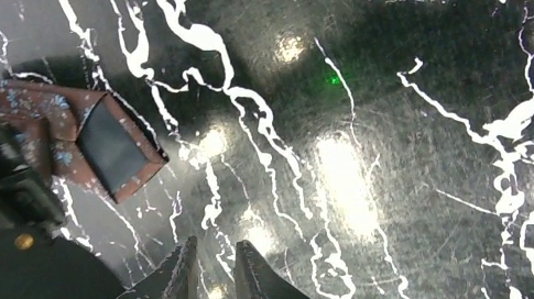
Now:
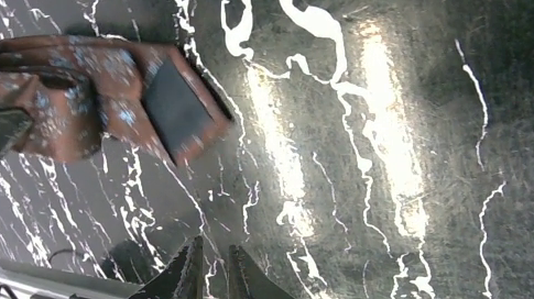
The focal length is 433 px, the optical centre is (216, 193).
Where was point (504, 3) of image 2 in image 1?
[344, 3]
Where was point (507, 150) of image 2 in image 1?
[374, 126]
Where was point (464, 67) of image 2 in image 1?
[326, 60]
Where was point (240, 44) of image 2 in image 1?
[141, 65]
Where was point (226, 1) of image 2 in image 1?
[122, 28]
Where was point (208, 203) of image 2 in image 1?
[138, 221]
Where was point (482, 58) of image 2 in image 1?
[338, 51]
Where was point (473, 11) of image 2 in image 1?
[323, 12]
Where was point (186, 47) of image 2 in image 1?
[94, 75]
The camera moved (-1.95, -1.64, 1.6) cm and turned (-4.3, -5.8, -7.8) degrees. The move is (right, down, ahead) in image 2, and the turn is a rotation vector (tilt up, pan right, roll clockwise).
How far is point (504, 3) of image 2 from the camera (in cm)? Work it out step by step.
Match in image 1: (344, 3)
Lens distortion: small
With the camera's turn undone = (344, 3) rotated by (4.3, 5.8, 7.8) degrees = (428, -22)
Shift in x = 428 − 504 = -76 px
Pixels from centre = 428 − 216 = 212 px
Depth = (focal length × move right − pixels from centre × move ahead) ÷ shift = (433 × (-1.95) − 212 × 1.6) ÷ (-76) = (-844.35 − 339.2) ÷ (-76) = -1183.55 ÷ (-76) = 15.6 cm
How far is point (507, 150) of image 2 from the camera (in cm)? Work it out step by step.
Match in image 1: (374, 126)
Lens distortion: small
With the camera's turn undone = (374, 126) rotated by (4.3, 5.8, 7.8) degrees = (439, 115)
Shift in x = 439 − 507 = -68 px
Pixels from centre = 439 − 216 = 223 px
Depth = (focal length × move right − pixels from centre × move ahead) ÷ shift = (433 × (-1.95) − 223 × 1.6) ÷ (-68) = (-844.35 − 356.8) ÷ (-68) = -1201.15 ÷ (-68) = 17.7 cm
